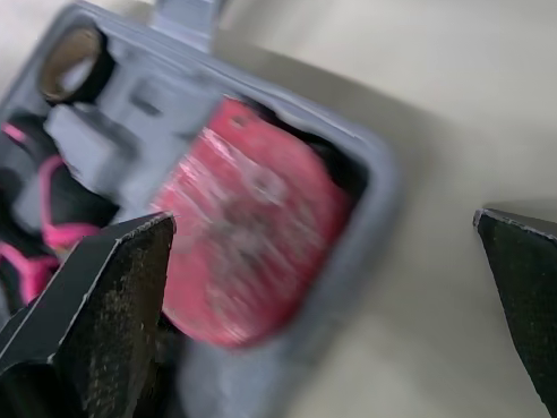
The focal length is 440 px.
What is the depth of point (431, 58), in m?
0.109
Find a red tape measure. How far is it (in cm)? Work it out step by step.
Pixel: (249, 235)
Edge pixels: (179, 326), (298, 140)
Span in pixels = sqrt((298 - 179)^2 + (326 - 140)^2) = 221 px
Physical span: about 5.4 cm
Depth = focal length * physical span / span in pixels = 440 * 5.4 / 221 = 10.8 cm
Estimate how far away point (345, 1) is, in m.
0.129
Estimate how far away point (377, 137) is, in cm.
10.2
